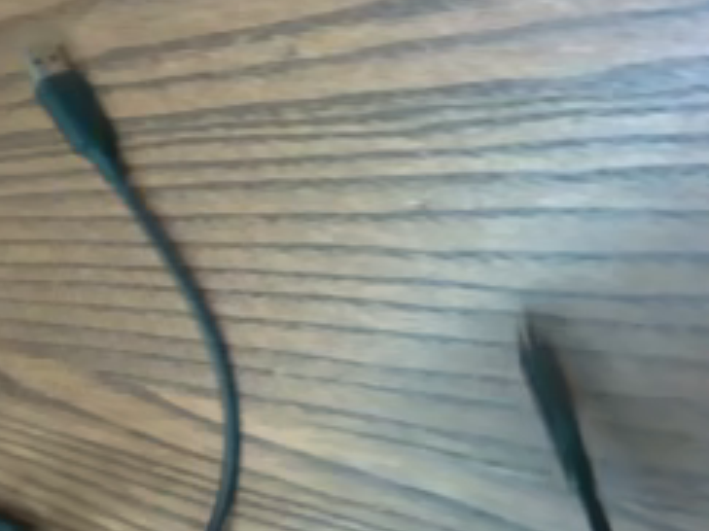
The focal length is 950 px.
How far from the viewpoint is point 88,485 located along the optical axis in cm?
29.6

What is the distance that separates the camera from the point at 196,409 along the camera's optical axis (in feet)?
0.92

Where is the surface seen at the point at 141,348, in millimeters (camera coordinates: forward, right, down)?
(287, -66, 25)

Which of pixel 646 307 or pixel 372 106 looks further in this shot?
pixel 372 106

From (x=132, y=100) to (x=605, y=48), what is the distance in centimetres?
13.0

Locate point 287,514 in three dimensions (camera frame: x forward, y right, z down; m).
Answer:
(0.272, -0.019, 0.072)

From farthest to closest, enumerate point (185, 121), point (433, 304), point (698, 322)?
1. point (185, 121)
2. point (433, 304)
3. point (698, 322)

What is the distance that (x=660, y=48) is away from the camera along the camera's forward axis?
0.780ft

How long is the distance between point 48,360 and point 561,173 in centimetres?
16.6

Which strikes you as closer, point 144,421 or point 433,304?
point 433,304

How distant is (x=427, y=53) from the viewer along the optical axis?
0.26 metres

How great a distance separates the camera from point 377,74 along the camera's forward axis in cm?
26.0

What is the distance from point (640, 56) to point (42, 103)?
0.17m

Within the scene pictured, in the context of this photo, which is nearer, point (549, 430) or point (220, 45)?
point (549, 430)

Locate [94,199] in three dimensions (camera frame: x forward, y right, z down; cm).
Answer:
(29.2, -8.1, -2.1)

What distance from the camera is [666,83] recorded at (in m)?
0.24

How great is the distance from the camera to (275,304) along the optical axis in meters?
0.27

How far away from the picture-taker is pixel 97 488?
11.61 inches

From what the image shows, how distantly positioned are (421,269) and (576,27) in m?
0.07

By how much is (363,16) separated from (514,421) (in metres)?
0.11

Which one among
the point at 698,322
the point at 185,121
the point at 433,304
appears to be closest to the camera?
the point at 698,322

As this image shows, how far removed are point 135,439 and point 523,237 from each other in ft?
0.43

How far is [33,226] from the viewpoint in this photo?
300 millimetres
